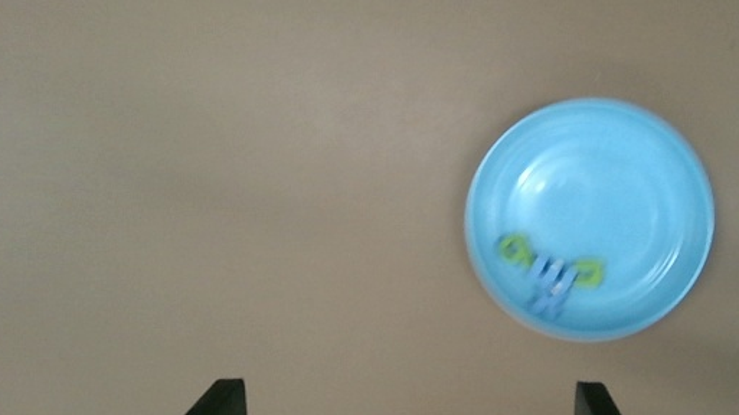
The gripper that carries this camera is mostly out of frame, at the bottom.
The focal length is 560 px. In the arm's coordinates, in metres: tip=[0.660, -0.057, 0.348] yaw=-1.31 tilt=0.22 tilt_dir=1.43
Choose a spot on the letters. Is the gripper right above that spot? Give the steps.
Letters: at (552, 273)
Where the gripper would land: (511, 269)
Offset right in the picture ~ 0.036 m
Offset up in the picture ~ -0.003 m
Picture right, in the arm's axes = (cos(yaw), sin(yaw)) = (cos(-1.31), sin(-1.31)) = (0.258, -0.966)
Picture up, in the arm's axes = (-sin(yaw), cos(yaw)) = (0.966, 0.258)
Move = offset right * picture right + offset up * picture up = 0.036 * (0.258, -0.966) + (-0.003) * (0.966, 0.258) = (0.006, -0.036) m
Target = tip + move = (0.660, -0.057) + (0.006, -0.036) = (0.666, -0.093) m
Length of the move = sqrt(0.006**2 + (-0.036)**2) = 0.036 m
Lined up (within 0.02 m)? 0.036 >= 0.02, so no
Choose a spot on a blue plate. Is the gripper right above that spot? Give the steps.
Blue plate: at (589, 218)
Where the gripper would land: (511, 269)
Offset right in the picture ~ 0.070 m
Offset up in the picture ~ 0.044 m
Picture right, in the arm's axes = (cos(yaw), sin(yaw)) = (cos(-1.31), sin(-1.31)) = (0.258, -0.966)
Picture up, in the arm's axes = (-sin(yaw), cos(yaw)) = (0.966, 0.258)
Move = offset right * picture right + offset up * picture up = 0.070 * (0.258, -0.966) + 0.044 * (0.966, 0.258) = (0.061, -0.056) m
Target = tip + move = (0.660, -0.057) + (0.061, -0.056) = (0.721, -0.113) m
Length of the move = sqrt(0.061**2 + (-0.056)**2) = 0.083 m
Lined up (within 0.02 m)? 0.083 >= 0.02, so no
